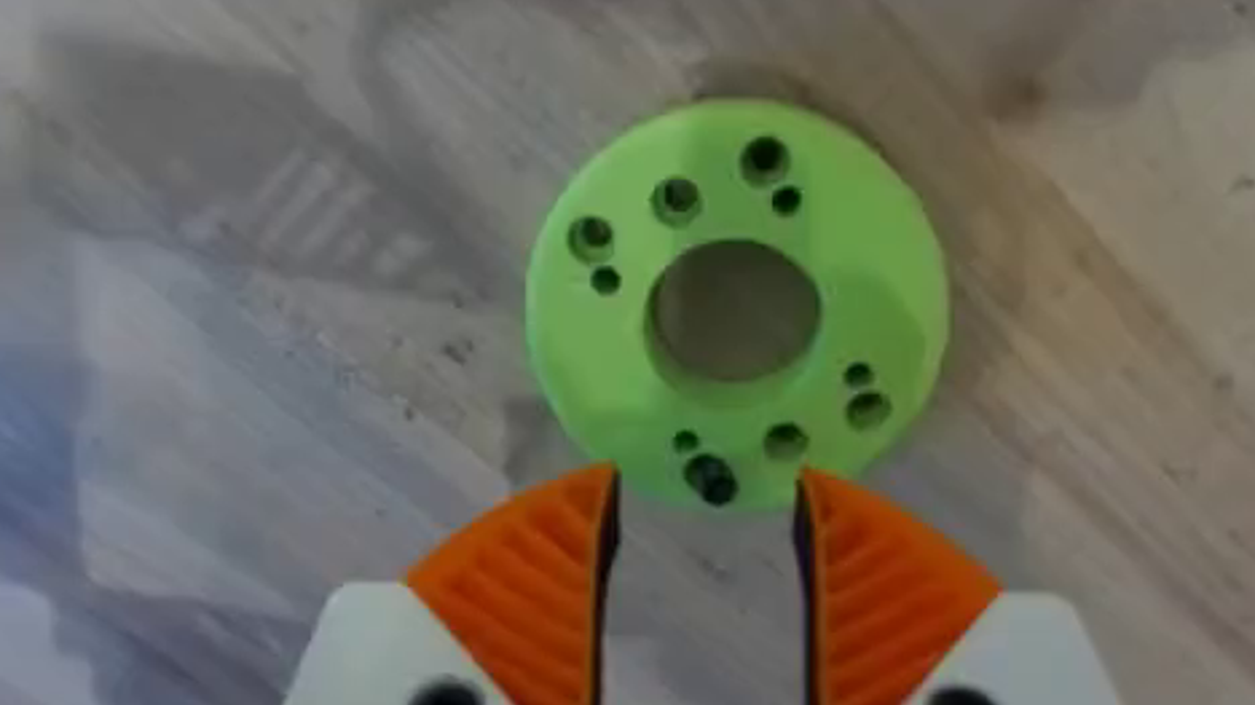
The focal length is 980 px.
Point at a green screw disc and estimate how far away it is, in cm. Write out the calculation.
Position in the image: (738, 170)
Edge pixels: (549, 394), (923, 214)
Apparent size = sqrt((923 - 549)**2 + (394 - 214)**2) = 415 px
Physical size ~ 8.4 cm
Depth = focal length * physical size / apparent size = 980 * 8.4 / 415 = 19.8 cm
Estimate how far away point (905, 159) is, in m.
0.204
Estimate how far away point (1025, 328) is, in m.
0.218
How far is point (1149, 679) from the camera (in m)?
0.258
